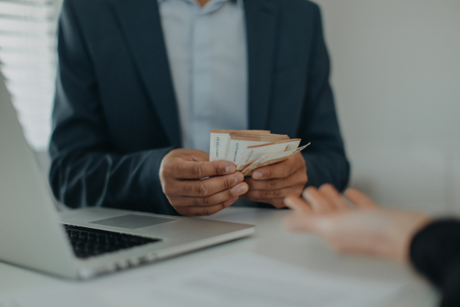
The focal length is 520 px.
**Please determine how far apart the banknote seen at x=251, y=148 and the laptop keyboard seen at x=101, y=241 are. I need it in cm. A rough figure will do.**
25 centimeters or so.

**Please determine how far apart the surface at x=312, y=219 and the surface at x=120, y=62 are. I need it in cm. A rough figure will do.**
67 centimeters or so.

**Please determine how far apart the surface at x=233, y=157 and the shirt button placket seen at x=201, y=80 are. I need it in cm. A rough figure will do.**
43 centimeters or so.

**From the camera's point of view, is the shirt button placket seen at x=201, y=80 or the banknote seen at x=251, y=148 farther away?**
That's the shirt button placket.

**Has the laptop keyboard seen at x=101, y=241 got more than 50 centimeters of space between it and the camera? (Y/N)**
Y.

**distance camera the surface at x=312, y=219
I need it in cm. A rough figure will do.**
That's 60 centimeters.

